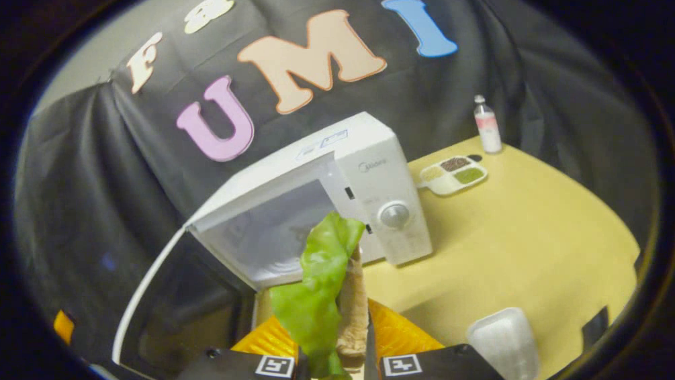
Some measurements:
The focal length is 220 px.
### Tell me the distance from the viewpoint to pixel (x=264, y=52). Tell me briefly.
I'd say 488 millimeters.

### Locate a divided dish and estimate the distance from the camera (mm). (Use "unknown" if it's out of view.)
(x=454, y=174), 502 millimeters

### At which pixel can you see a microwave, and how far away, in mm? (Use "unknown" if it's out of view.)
(x=374, y=184), 274 millimeters

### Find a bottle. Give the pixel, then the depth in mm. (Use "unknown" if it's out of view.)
(x=487, y=124), 458 millimeters

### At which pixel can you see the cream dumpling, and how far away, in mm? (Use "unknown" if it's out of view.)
unknown

